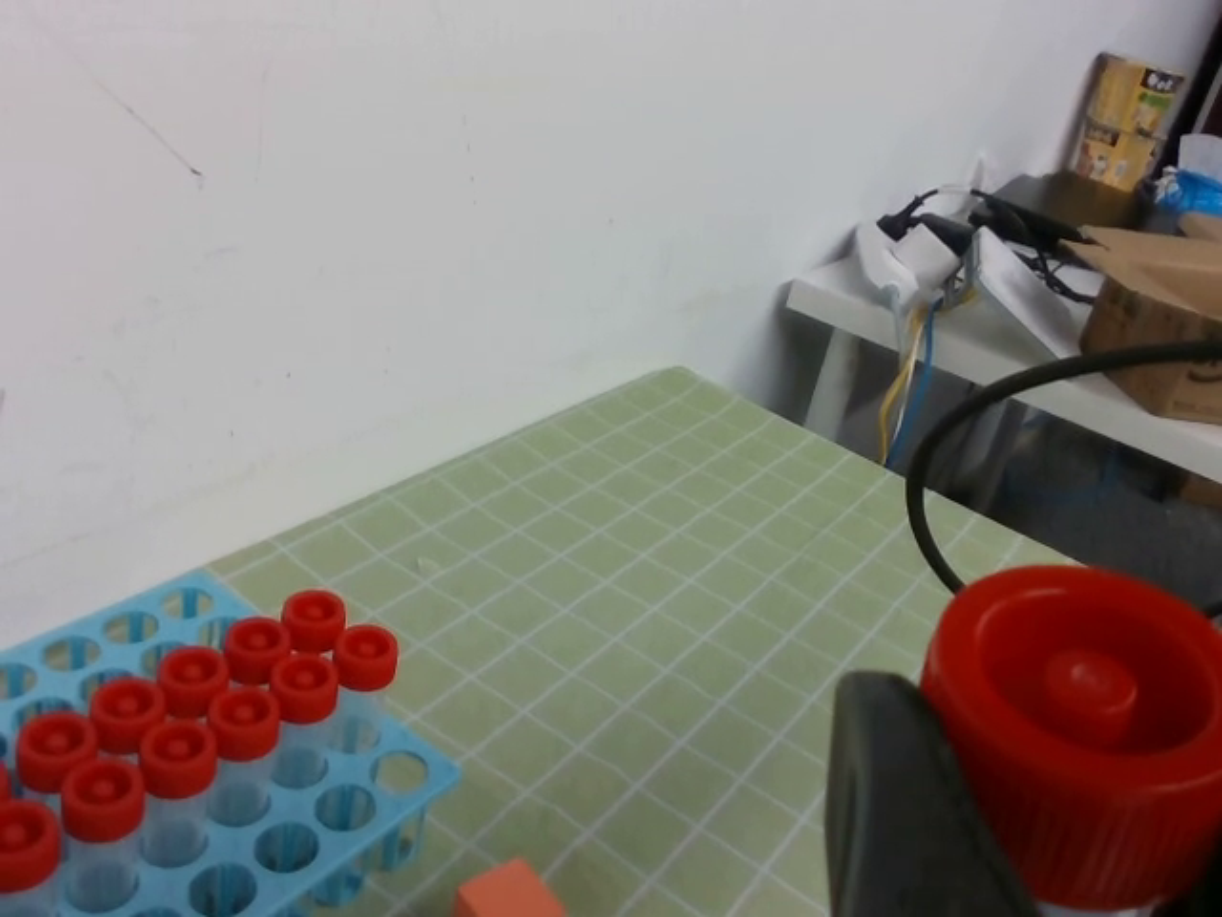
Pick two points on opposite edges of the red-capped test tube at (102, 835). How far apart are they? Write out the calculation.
Actual size ~ 2.5 cm
Edges: (67, 835), (138, 835)
Size in the image = 138 - 67 = 71 px
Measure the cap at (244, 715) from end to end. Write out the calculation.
Actual size ~ 3.0 cm
Edges: (244, 688), (244, 759)
Size in the image = 759 - 688 = 71 px
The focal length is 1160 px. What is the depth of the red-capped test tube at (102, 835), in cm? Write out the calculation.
Distance from the camera = focal length * actual size / size in the image = 1160 * 2.5 / 71 = 40.8 cm
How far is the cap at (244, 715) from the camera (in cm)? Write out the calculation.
Distance from the camera = focal length * actual size / size in the image = 1160 * 3.0 / 71 = 49.0 cm
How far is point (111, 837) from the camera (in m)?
0.424
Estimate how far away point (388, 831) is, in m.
0.513
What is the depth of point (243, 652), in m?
0.503
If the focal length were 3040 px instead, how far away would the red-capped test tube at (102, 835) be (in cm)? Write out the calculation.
Distance from the camera = focal length * actual size / size in the image = 3040 * 2.5 / 71 = 107.0 cm
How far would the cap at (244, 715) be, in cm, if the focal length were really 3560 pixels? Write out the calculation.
Distance from the camera = focal length * actual size / size in the image = 3560 * 3.0 / 71 = 150.4 cm
